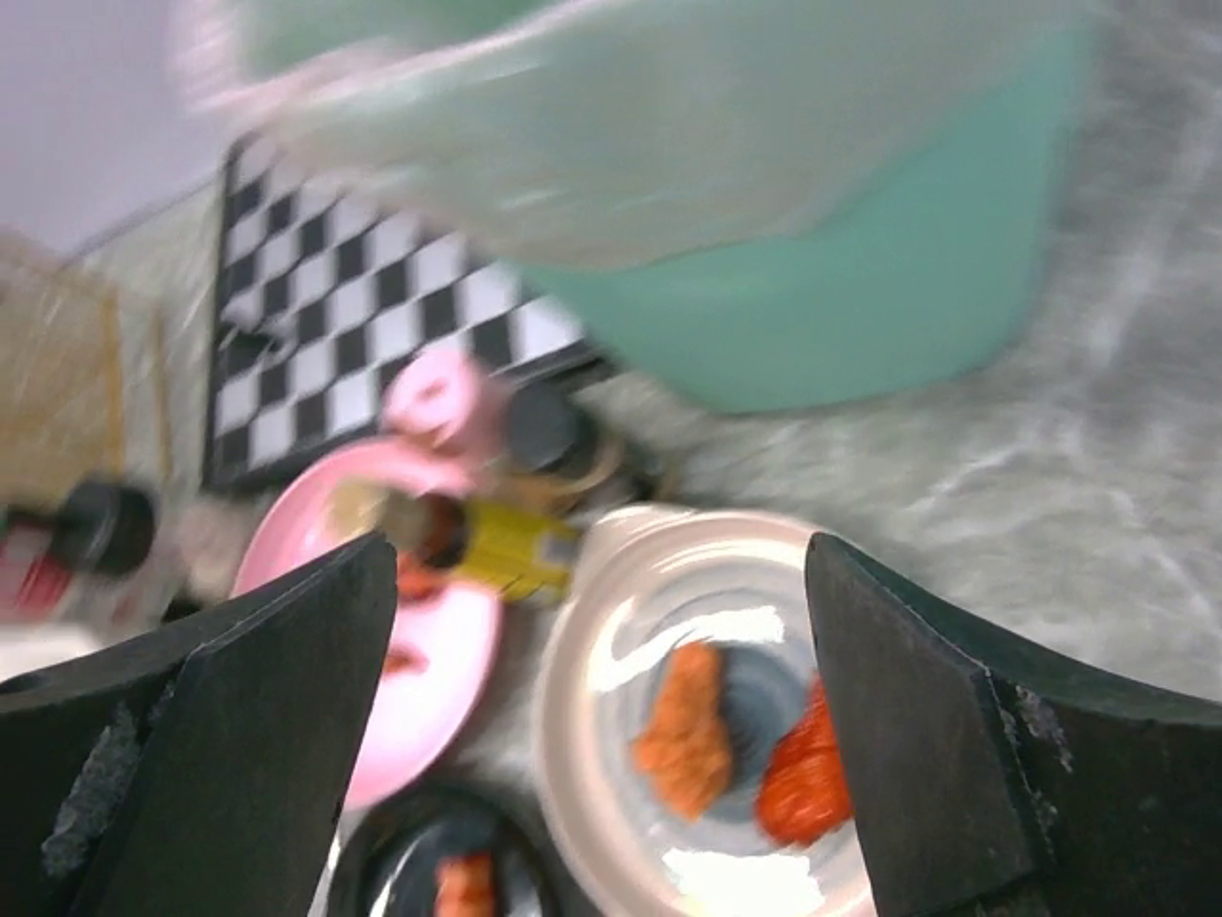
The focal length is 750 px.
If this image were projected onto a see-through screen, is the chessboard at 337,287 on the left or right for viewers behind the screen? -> right
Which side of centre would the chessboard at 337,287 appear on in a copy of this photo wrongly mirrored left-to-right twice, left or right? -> left
